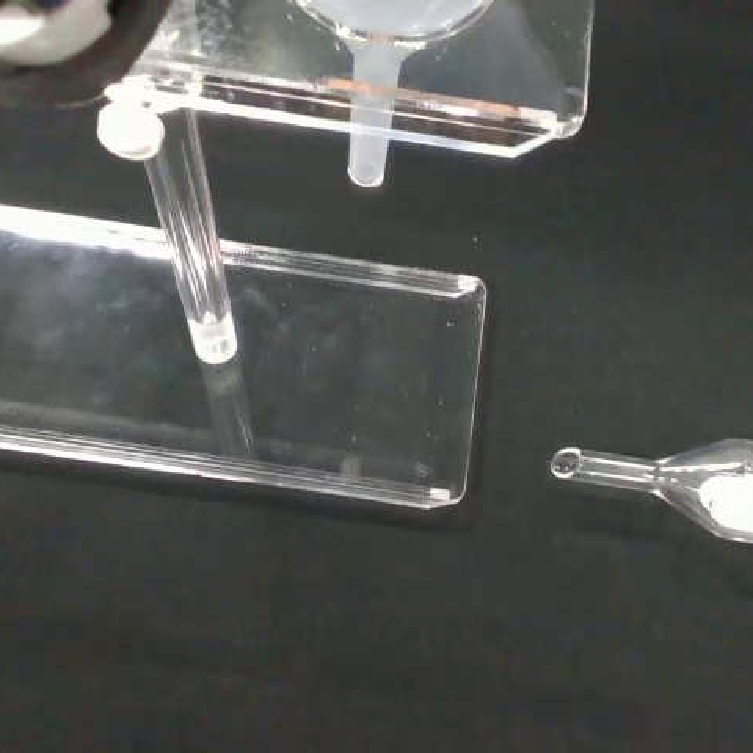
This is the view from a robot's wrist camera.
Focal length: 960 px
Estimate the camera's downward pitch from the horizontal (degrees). 63°.
